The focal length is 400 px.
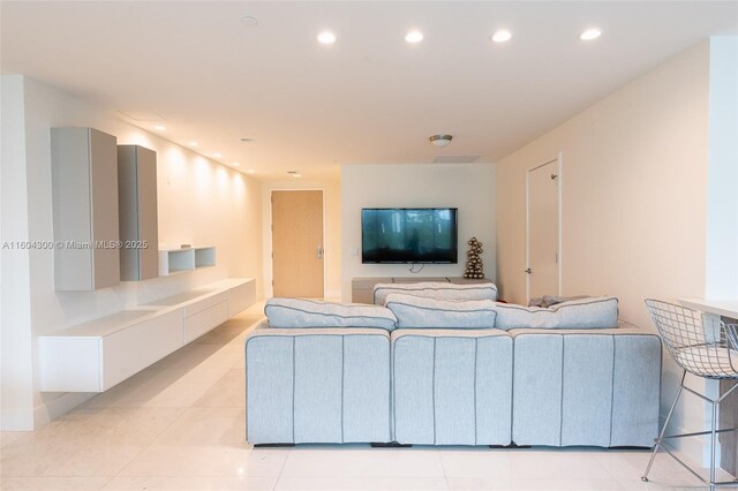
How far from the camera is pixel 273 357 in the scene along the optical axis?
229cm

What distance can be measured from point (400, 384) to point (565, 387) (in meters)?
0.92

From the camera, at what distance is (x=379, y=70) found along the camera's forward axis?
8.33 feet

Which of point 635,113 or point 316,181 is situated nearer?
point 635,113

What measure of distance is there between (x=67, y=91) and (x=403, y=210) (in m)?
3.92

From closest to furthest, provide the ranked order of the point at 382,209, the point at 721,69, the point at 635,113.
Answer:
the point at 721,69 → the point at 635,113 → the point at 382,209

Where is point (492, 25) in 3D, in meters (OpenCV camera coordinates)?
(0.62, -1.10, 2.01)

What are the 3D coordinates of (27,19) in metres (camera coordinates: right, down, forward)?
(-1.63, -1.08, 1.91)

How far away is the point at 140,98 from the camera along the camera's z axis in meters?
3.04

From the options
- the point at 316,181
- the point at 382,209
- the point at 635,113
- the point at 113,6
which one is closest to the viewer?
the point at 113,6

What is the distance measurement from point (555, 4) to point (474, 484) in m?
2.33

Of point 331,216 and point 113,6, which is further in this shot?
point 331,216

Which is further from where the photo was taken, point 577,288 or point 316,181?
point 316,181

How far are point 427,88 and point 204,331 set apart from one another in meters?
3.18

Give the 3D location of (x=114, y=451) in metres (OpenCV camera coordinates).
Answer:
(-1.50, 1.21, 2.37)

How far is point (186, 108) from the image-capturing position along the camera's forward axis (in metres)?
3.27

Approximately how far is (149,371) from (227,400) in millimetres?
1204

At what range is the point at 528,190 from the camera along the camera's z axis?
4.61m

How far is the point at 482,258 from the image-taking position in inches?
233

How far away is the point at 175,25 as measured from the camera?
1.98 metres

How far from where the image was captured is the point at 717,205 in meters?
2.18

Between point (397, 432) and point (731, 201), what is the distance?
224 cm

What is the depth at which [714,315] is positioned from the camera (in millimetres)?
2168
